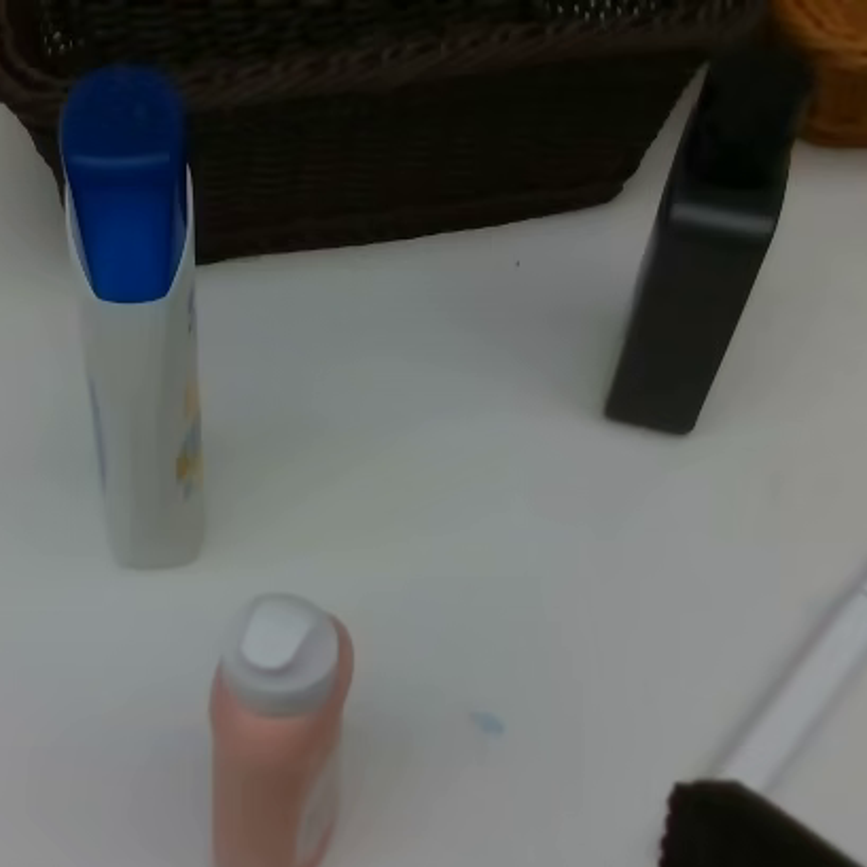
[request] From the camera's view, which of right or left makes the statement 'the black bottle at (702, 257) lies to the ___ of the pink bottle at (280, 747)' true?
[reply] right
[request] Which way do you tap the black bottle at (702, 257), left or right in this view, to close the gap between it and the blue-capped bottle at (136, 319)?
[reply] left
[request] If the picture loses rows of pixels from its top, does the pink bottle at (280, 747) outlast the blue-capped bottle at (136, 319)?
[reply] yes
